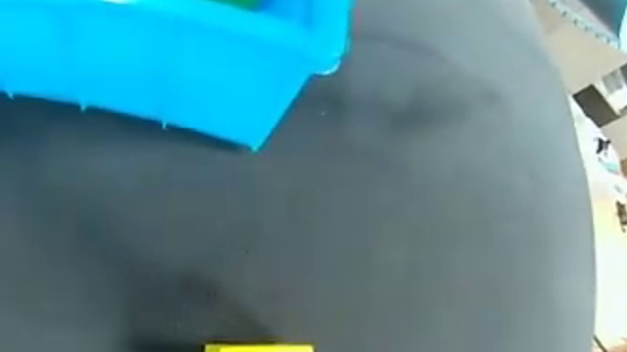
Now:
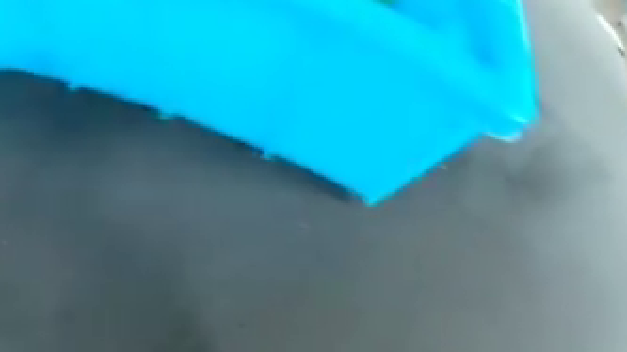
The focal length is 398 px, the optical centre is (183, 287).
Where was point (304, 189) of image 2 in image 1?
[200, 148]
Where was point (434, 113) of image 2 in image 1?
[272, 69]
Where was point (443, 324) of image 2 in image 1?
[339, 239]
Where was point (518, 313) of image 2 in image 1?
[415, 225]
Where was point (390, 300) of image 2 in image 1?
[285, 224]
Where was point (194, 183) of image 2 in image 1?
[113, 157]
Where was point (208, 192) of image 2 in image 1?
[124, 162]
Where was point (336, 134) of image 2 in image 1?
[210, 100]
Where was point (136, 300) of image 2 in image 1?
[78, 251]
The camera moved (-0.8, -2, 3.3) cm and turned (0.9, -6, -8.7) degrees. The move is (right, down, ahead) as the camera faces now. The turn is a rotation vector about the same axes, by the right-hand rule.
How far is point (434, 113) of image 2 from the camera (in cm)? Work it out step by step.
In image 1: (272, 69)
Lens distortion: too large to triangulate
Depth by eye ≈ 6.8 cm
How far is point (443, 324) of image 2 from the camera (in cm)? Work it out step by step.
In image 1: (339, 239)
Lens distortion: too large to triangulate
Depth by eye ≈ 12.1 cm
